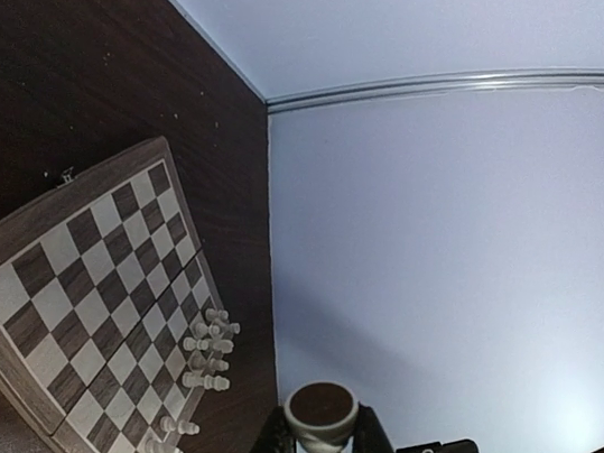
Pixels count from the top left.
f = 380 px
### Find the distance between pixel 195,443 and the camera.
~42.2 centimeters

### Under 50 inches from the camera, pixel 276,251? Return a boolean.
True

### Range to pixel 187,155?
~48.6 centimeters

